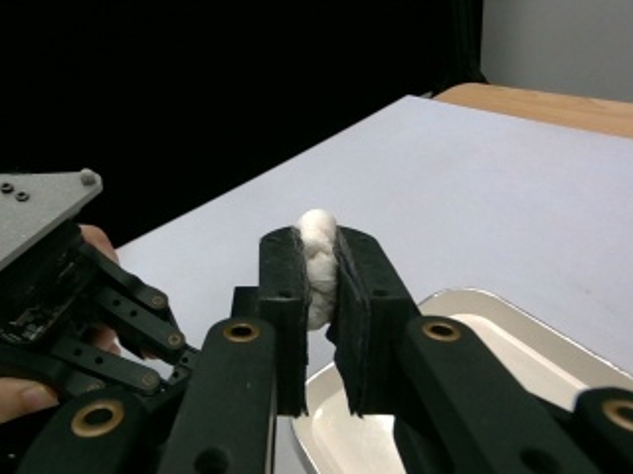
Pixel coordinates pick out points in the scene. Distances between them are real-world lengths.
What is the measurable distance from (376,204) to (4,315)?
331mm

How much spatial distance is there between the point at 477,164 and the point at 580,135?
9.3cm

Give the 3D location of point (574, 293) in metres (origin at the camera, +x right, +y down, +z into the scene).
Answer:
(0.162, 0.036, 0.287)

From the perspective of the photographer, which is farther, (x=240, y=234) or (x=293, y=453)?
(x=240, y=234)

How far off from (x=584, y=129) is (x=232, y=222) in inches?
14.93

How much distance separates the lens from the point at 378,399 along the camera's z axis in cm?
8.1

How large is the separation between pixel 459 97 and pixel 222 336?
2.034 ft

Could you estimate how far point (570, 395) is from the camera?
0.768 feet

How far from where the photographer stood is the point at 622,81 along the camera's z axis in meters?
1.310

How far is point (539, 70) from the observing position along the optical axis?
142.5cm

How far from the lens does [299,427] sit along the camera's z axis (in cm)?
24.5

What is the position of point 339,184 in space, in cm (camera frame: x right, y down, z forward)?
(2.4, -5.8, 48.2)

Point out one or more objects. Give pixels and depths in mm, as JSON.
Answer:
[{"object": "white marshmallow", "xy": [315, 259], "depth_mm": 106}]

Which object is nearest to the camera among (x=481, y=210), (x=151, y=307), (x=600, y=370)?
(x=151, y=307)

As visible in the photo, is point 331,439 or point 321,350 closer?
point 331,439

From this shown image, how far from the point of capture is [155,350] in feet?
0.627

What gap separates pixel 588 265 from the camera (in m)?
0.301

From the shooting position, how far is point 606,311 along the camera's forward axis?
0.271 meters
